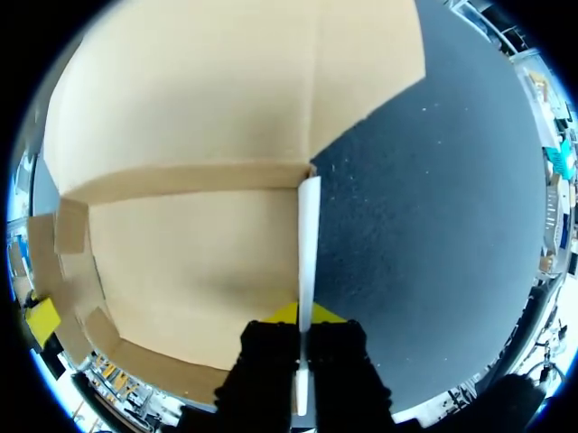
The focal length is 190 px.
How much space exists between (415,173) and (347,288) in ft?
0.261

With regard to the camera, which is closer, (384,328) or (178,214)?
(178,214)

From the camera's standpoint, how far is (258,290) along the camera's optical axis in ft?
0.320

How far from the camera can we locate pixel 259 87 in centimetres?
7.9

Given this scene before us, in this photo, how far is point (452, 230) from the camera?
0.333 feet

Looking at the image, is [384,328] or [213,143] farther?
[384,328]

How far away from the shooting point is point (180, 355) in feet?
0.335

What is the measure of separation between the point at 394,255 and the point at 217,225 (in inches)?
3.92

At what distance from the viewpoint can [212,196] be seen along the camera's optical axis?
0.088 meters

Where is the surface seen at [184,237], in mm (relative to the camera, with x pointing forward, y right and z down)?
(90, -64, 4)

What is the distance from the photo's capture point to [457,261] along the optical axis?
0.106m

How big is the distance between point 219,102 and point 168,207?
0.064 metres

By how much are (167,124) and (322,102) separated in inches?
3.57

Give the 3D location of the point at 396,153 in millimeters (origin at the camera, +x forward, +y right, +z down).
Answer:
(92, 54, -44)

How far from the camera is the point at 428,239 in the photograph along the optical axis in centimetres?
10.1

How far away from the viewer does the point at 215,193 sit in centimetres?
8.8

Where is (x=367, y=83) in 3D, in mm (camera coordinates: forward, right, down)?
(84, 40, -90)

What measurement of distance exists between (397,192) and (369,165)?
0.022 m

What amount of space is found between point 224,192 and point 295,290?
0.064 m

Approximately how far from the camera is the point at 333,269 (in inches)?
3.98

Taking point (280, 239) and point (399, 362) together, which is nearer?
point (280, 239)
